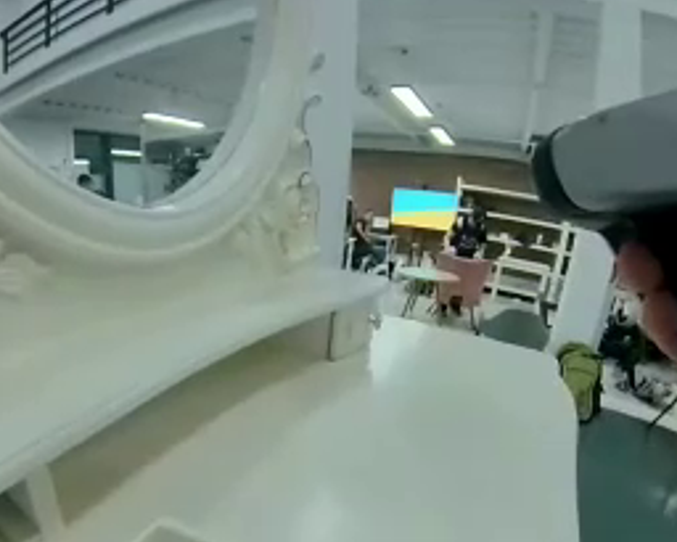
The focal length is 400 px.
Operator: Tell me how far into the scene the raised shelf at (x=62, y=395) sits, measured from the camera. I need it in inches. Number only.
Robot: 7.2
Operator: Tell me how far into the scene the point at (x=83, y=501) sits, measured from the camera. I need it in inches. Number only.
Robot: 7.9
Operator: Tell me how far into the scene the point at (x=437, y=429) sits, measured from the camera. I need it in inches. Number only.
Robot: 14.8
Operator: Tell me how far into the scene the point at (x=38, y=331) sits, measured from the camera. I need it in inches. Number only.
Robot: 9.6
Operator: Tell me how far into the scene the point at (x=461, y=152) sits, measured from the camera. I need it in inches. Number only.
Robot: 192.9
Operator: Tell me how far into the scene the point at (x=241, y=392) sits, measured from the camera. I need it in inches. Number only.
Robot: 15.6
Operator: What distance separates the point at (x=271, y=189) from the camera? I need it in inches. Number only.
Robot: 20.8
